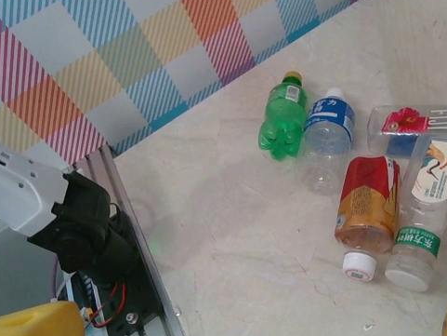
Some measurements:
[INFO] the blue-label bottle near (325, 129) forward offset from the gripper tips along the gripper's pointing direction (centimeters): 37.6
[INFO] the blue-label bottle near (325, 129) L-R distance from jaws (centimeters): 8.4 right
